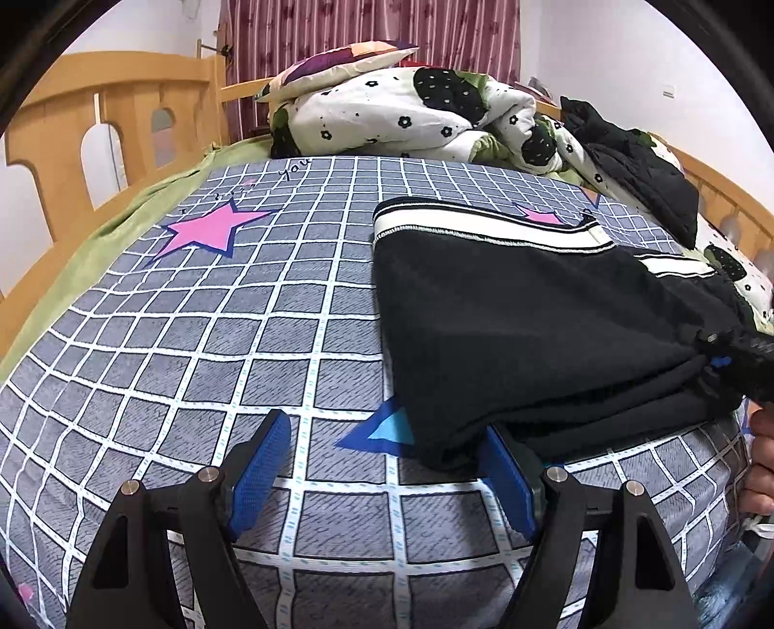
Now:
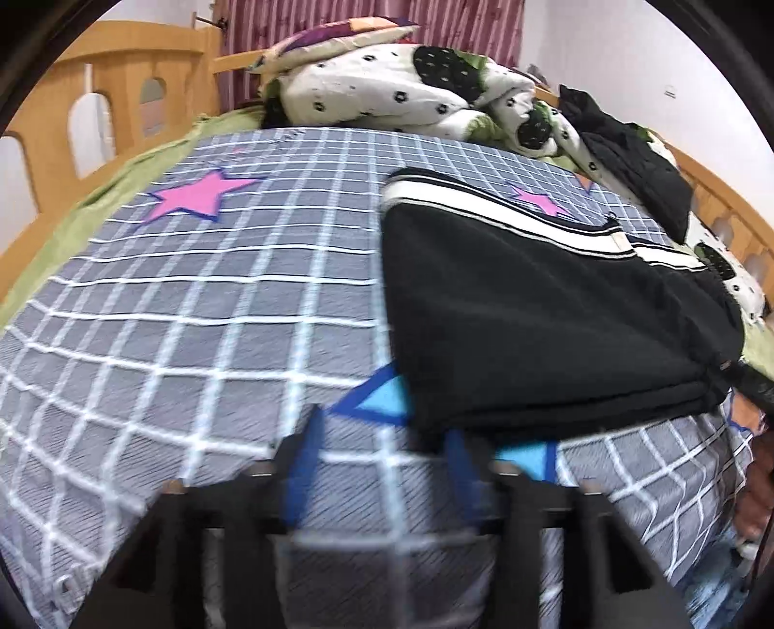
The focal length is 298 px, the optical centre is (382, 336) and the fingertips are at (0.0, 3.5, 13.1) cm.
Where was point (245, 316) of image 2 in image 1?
[257, 353]
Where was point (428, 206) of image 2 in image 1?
[432, 232]
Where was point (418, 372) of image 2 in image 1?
[415, 397]
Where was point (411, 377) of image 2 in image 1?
[409, 404]
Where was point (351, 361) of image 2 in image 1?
[360, 395]
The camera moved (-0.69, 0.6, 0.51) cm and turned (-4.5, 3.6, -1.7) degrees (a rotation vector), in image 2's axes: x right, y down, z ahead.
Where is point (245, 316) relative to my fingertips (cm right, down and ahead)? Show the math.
In image 1: (257, 353)
Lens distortion: too large to triangulate
Depth by eye ≈ 16.3 cm
Right of the camera ≈ -8.1 cm
Down from the camera ≈ -1.2 cm
From the fingertips = (right, down, depth) - fingertips = (-8.1, -1.2, 16.3) - (0.0, 3.5, 13.1) = (-8.1, -4.7, 3.2) cm
Is that point where the fingertips would close? no
